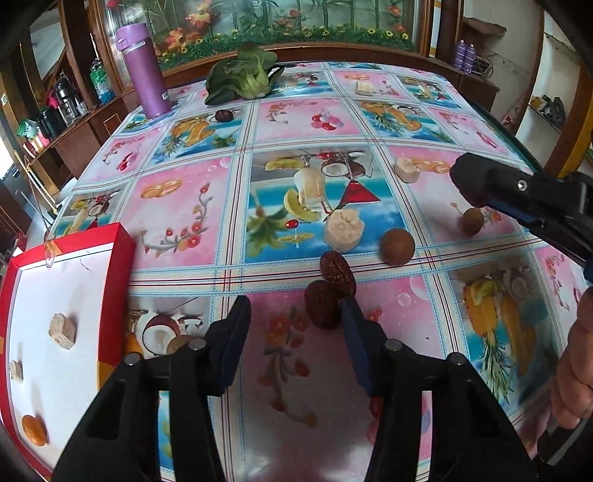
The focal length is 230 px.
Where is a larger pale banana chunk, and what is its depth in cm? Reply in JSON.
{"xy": [343, 231], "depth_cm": 14.6}
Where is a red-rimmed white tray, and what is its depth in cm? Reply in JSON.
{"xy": [119, 282], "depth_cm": 13.3}
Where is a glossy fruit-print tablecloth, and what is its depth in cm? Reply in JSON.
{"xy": [185, 208], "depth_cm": 18.8}
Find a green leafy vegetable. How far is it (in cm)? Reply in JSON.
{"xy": [241, 74], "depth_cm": 27.0}
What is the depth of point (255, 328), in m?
0.129
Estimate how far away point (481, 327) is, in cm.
11.2
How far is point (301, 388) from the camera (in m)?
0.108
